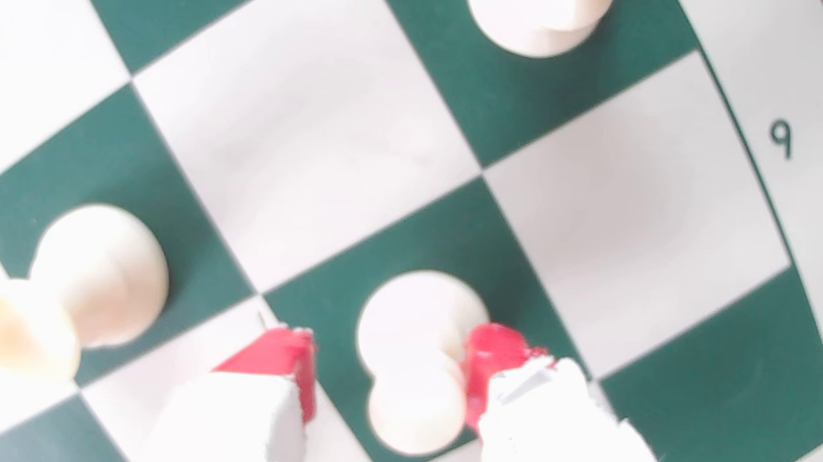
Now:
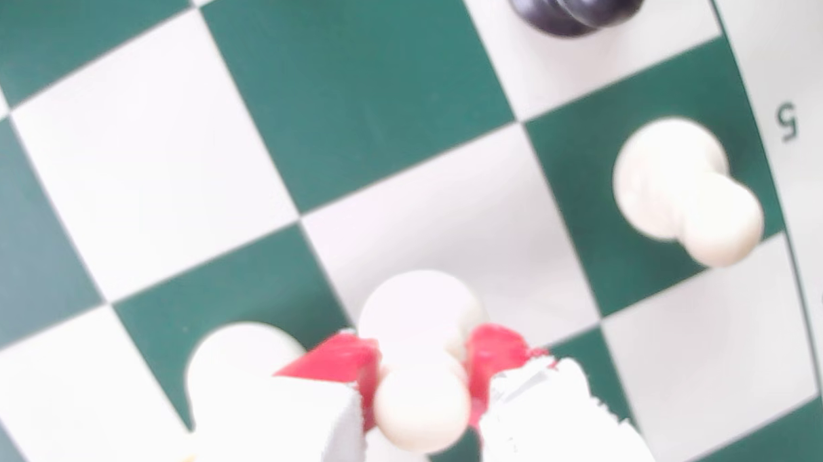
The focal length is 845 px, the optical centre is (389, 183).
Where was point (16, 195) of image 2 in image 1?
out of view
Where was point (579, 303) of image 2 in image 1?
[451, 150]
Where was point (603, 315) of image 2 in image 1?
[484, 164]
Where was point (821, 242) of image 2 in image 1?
[751, 62]
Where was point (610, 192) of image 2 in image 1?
[465, 7]
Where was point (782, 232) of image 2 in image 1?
[696, 49]
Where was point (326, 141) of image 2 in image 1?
out of view
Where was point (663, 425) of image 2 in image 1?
[589, 307]
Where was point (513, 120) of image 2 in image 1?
out of view
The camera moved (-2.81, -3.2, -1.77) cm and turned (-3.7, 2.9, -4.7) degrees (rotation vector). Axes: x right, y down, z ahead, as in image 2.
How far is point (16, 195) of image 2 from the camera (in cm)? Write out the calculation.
Match in image 1: out of view, so can't triangulate
Depth by eye ≈ 13.3 cm
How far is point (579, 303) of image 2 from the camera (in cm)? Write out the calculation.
Match in image 1: (451, 150)
Lens distortion: small
Corrected for the turn = (451, 150) rotated by (3.7, -2.9, 4.7) degrees = (413, 99)
Disparity in y = 99 - 303 = -204 px
Pixels from centre = 99 - 183 = -84 px
Depth = (focal length · move down - pixels from centre · move ahead) / disparity = (845 · (-3.2) - (-84) · (-1.77)) / (-204) = (-2704 - 148.68) / (-204) = -2852.68 / (-204) = 14.0 cm
